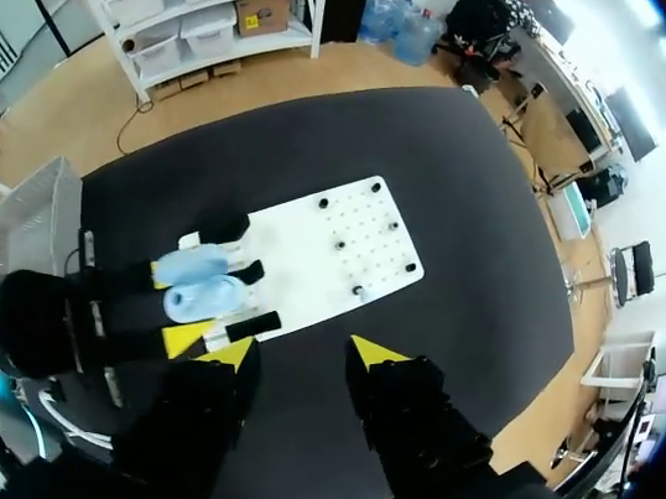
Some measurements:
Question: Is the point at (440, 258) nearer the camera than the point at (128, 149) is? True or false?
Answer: True

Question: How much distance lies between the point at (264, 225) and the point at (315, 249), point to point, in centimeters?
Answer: 7.1cm

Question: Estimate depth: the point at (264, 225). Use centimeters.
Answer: 32.5cm

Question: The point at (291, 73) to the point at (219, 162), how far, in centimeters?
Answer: 136.8cm

